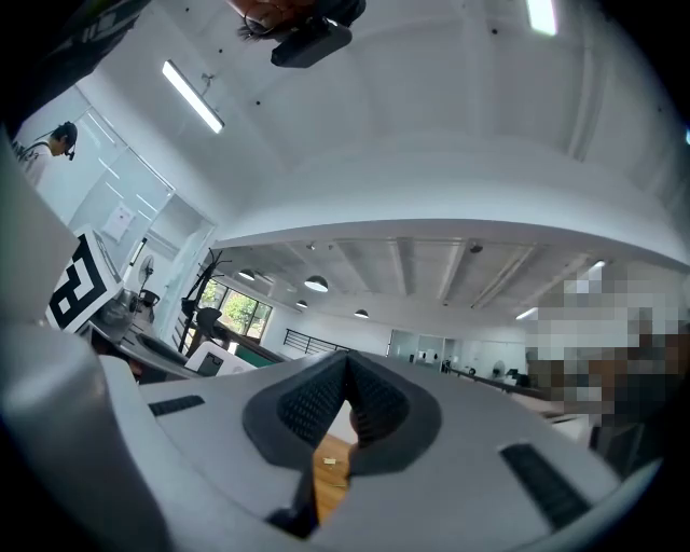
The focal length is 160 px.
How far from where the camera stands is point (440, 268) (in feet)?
13.013

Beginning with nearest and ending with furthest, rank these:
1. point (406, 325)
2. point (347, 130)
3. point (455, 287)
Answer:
point (347, 130)
point (455, 287)
point (406, 325)

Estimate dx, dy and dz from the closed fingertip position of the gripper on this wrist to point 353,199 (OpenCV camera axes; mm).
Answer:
(57, -732, 1307)

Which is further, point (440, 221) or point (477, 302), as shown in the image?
point (477, 302)

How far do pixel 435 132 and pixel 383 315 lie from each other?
5381mm

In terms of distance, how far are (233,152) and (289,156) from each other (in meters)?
1.061

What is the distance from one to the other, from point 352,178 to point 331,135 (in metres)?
1.015

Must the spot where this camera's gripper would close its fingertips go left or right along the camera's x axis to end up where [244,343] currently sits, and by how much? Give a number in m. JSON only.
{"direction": "left", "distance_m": 0.758}

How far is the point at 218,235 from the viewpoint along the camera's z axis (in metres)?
2.392

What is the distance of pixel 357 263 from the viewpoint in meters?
4.801

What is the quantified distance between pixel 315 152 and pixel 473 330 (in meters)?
6.374

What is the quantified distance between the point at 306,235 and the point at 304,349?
594.7cm

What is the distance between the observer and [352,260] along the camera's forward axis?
4.722 m

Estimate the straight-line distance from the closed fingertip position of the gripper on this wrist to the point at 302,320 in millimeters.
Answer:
7298

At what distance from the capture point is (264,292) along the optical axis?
5.440m

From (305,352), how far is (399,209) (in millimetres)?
6551

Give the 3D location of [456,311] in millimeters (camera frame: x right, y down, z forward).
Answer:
(3718, 1263, 4896)

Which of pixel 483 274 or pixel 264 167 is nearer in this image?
pixel 264 167

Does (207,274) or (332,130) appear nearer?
(207,274)

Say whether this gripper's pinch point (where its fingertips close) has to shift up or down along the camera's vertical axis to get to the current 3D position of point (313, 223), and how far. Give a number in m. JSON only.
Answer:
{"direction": "up", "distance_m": 0.520}

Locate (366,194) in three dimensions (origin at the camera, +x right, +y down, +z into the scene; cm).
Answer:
(16.7, -72.3, 139.0)

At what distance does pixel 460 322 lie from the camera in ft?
15.362

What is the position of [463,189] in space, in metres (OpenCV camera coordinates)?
(0.901, -0.664, 1.031)

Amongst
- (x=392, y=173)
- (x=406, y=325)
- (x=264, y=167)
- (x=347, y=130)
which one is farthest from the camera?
(x=406, y=325)

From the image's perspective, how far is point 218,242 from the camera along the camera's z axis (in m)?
2.326

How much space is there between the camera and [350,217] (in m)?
1.302

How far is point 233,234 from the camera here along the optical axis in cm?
216.6
